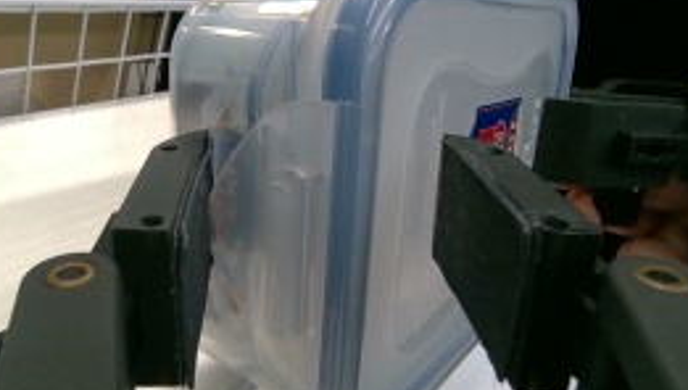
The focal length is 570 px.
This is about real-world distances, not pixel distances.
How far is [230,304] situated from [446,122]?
0.206ft

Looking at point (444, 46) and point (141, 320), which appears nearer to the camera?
point (141, 320)

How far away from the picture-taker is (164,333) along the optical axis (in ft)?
0.26

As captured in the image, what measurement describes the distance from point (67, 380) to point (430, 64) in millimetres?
86

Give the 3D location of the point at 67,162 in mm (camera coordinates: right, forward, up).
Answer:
(-114, 222, 13)

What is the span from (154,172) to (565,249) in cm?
6.2

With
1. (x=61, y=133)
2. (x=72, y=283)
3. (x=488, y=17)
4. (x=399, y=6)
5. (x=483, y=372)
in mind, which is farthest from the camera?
(x=483, y=372)

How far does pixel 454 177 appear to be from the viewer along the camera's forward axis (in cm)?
10.3

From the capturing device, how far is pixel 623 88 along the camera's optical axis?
247 millimetres

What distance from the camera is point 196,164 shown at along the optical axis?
97mm

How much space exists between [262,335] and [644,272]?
7.2 cm

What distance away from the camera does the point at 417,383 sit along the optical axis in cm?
15.1

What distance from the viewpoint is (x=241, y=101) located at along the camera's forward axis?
4.59 inches

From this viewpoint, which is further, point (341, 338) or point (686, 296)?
point (341, 338)

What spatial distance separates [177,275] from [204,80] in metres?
0.06

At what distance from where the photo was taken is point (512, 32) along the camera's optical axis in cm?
15.6

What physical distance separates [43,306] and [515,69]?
5.61 inches

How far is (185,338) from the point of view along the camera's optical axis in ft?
0.27

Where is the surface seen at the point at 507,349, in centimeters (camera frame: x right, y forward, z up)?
(2.2, 8.4, -2.1)

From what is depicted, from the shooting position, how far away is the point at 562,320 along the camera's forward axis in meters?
0.08

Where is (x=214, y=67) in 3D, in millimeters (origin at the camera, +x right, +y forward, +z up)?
(-29, 124, 28)

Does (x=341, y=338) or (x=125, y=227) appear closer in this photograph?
(x=125, y=227)

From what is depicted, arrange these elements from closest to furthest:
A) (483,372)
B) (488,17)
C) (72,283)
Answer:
(72,283) → (488,17) → (483,372)
